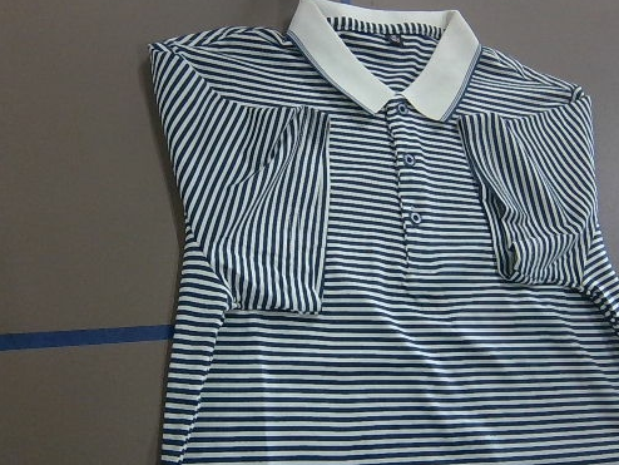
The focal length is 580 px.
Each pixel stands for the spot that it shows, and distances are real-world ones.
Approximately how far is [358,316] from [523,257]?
156 mm

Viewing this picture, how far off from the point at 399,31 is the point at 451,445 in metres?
0.354

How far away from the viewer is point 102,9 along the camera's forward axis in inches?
17.61

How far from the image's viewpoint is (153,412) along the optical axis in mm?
361

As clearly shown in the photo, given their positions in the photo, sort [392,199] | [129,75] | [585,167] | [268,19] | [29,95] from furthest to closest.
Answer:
[585,167] > [268,19] > [392,199] > [129,75] > [29,95]

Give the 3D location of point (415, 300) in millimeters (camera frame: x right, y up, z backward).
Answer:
(81, -52, -451)

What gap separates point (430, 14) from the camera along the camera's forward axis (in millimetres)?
561

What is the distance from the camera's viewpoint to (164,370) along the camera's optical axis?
1.220 ft

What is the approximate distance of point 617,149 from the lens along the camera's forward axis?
596 mm

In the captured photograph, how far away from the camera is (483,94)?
553 mm

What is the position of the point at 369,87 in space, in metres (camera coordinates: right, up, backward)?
(0.050, 0.123, -0.502)

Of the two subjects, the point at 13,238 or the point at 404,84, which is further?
the point at 404,84

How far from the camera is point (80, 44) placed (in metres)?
0.431

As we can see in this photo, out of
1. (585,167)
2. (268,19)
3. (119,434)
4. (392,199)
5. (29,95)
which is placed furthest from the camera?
(585,167)

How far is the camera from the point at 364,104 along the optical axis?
49.2 centimetres

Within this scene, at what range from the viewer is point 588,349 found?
0.496 meters

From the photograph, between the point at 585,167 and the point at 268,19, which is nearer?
the point at 268,19

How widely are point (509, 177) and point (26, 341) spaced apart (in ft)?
1.340

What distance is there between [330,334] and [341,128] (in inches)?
6.82

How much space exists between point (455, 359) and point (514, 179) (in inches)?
6.98

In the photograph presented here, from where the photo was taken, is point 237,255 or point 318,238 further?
point 318,238

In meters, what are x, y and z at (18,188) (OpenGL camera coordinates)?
(-0.193, 0.029, -0.378)

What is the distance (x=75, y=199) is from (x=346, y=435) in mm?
245
